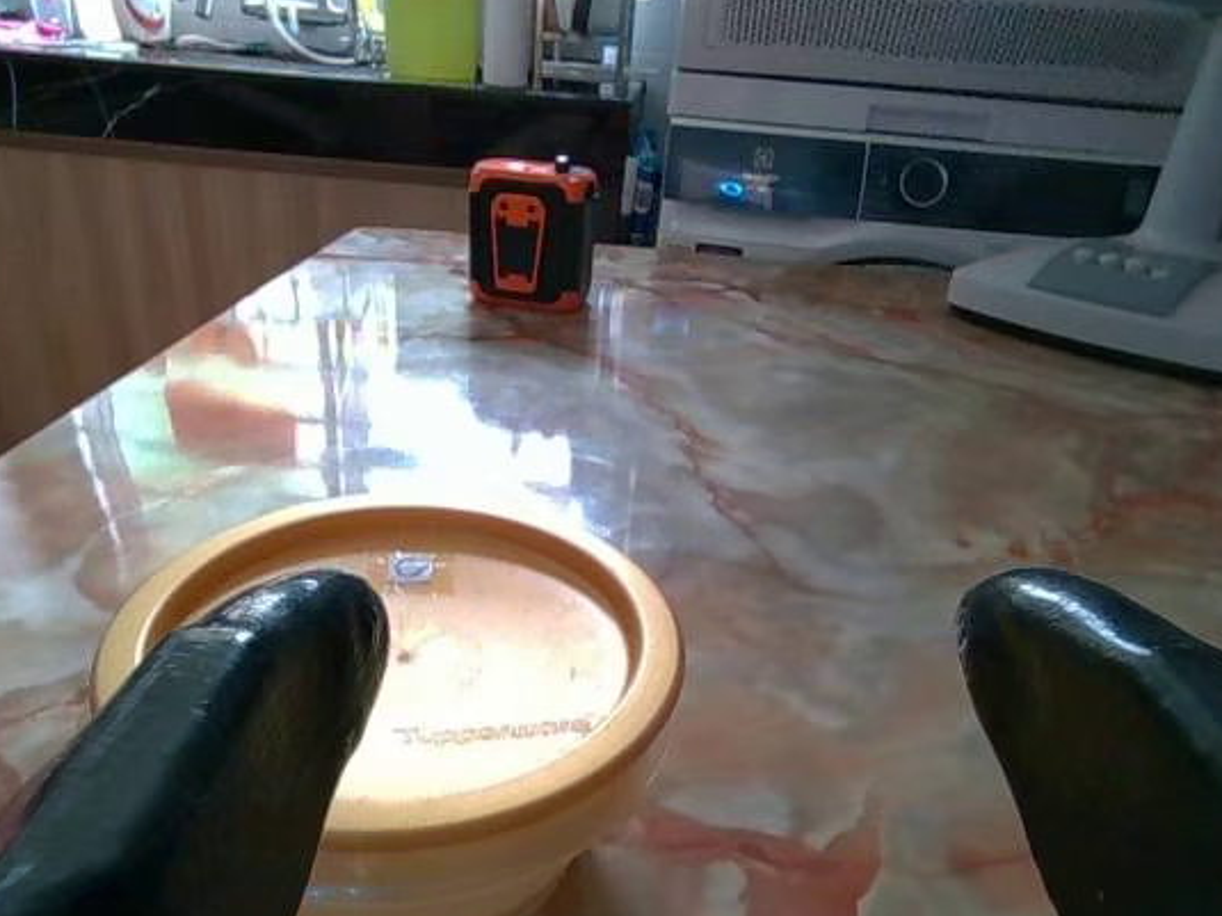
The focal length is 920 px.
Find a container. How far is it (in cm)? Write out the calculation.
Position in the image: (432, 26)
Edges: (387, 37), (478, 37)
Size in the image = 478 - 387 = 91 px
Physical size ≈ 11.5 cm
Distance from the camera = focal length * physical size / size in the image = 920 * 11.5 / 91 = 116.3 cm
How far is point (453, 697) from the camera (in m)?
0.197
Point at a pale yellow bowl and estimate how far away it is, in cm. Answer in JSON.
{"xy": [533, 681], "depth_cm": 20.2}
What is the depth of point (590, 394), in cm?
50.8
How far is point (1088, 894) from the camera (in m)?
0.082
